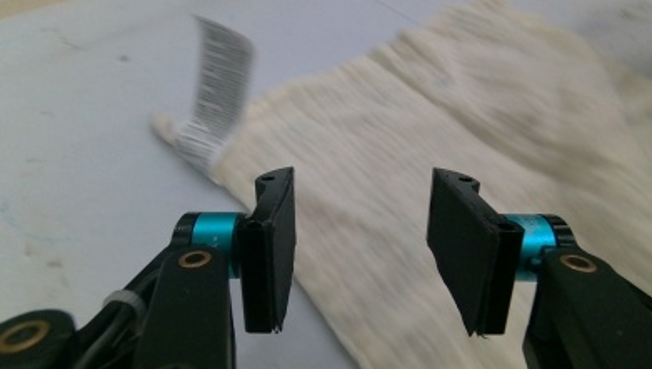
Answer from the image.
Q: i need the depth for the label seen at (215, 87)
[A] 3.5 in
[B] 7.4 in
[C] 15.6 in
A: B
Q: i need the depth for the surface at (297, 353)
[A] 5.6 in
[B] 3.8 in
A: A
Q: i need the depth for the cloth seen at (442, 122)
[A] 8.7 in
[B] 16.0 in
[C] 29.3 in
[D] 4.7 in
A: A
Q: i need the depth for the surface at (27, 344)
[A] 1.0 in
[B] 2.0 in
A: B
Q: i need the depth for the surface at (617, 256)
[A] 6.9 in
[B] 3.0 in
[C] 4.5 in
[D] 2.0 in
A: A
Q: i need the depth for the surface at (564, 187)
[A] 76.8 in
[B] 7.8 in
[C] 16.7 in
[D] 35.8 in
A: B
